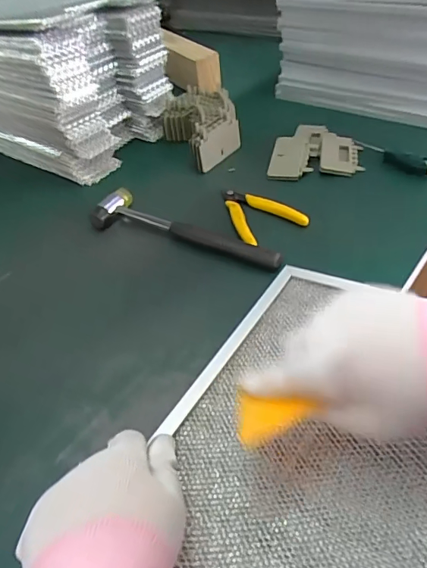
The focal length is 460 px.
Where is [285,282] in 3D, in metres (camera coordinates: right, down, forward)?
(0.068, -0.001, 0.435)

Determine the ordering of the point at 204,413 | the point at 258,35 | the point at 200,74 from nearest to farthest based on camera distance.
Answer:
the point at 204,413 → the point at 200,74 → the point at 258,35

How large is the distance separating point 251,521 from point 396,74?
611 millimetres

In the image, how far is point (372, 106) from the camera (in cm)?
68.6

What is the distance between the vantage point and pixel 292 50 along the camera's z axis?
0.72 metres

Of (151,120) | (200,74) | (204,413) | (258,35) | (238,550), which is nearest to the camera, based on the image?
(238,550)

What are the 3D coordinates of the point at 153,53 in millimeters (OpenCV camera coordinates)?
(-84, -324, 643)

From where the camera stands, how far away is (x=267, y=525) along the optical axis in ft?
1.00

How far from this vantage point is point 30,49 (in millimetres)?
524

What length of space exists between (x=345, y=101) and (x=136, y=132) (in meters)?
0.33

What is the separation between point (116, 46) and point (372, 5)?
349 millimetres

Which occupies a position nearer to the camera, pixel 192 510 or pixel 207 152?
pixel 192 510

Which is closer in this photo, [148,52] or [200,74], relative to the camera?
[148,52]

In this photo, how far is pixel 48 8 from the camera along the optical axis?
0.74m

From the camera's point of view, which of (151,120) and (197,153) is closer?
(197,153)

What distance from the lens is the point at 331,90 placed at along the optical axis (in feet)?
2.32

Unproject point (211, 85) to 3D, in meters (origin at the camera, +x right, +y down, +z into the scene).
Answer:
(-0.004, -0.333, 0.767)

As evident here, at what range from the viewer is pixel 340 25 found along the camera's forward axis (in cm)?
64.8

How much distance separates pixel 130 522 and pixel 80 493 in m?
0.04

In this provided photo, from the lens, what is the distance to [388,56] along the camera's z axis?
0.64m

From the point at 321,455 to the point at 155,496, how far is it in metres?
0.12

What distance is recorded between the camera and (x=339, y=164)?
0.59m

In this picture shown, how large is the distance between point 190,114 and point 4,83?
24.9 centimetres
